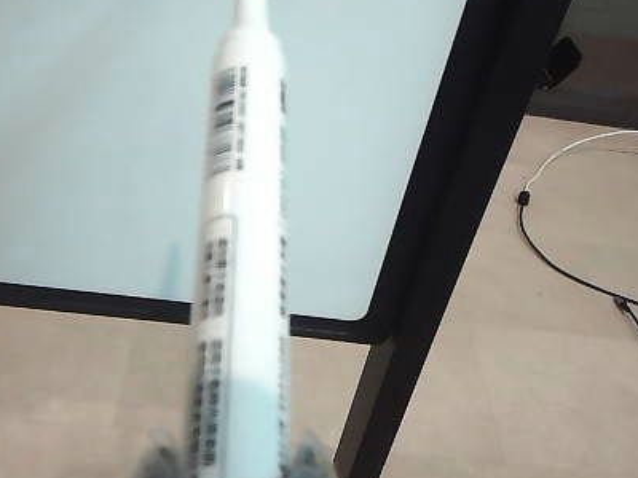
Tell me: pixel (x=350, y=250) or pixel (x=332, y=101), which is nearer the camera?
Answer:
Pixel (x=332, y=101).
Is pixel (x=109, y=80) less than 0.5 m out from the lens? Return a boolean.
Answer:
True
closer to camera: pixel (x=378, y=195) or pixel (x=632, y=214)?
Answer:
Pixel (x=378, y=195).
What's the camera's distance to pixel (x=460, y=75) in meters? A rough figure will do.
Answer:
0.31 m.
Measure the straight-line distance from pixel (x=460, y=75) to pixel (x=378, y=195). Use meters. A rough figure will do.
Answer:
0.08 m.
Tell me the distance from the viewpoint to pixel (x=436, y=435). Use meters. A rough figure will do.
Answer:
1.24 m.
